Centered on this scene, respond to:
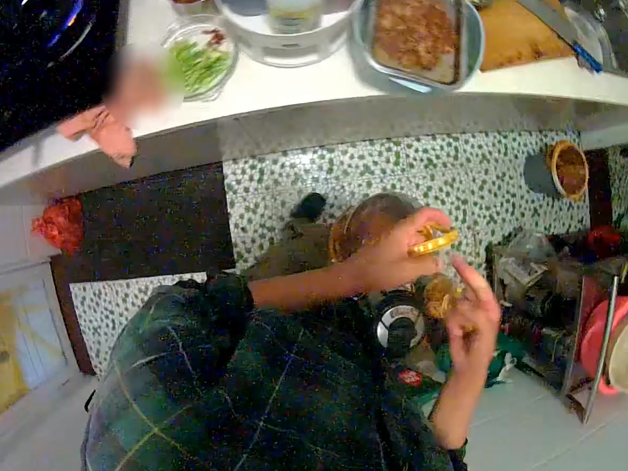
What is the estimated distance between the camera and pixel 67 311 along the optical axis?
1.281 meters

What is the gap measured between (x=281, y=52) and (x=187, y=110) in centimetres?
22.0

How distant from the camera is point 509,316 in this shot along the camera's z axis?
1.122 m

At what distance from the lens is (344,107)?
1.281 metres

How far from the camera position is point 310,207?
1.351 m

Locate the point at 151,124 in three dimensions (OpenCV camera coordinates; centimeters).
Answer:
(-33.6, -22.6, 59.5)

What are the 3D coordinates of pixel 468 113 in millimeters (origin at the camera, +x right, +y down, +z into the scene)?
(709, -561, 1324)

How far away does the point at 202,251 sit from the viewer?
143.7 cm

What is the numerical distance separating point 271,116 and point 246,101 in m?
0.737

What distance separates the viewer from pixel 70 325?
1293mm

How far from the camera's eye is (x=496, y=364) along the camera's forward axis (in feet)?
3.460

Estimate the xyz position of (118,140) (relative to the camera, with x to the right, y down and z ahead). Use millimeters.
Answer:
(-409, -195, 578)

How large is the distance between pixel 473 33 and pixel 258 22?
1.290 feet

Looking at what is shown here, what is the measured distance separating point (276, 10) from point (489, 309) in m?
0.495

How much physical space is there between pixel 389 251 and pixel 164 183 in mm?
1241

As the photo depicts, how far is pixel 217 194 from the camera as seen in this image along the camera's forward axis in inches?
52.86

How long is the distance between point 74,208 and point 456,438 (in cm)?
151.5

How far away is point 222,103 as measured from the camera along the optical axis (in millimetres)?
593
